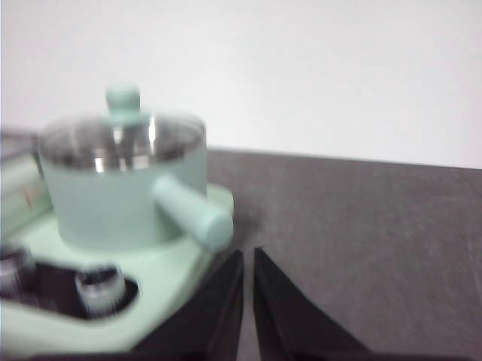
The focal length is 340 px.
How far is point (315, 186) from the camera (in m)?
0.593
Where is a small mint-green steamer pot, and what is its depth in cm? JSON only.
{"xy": [124, 171], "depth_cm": 28.2}
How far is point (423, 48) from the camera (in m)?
0.607
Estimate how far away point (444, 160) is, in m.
0.668
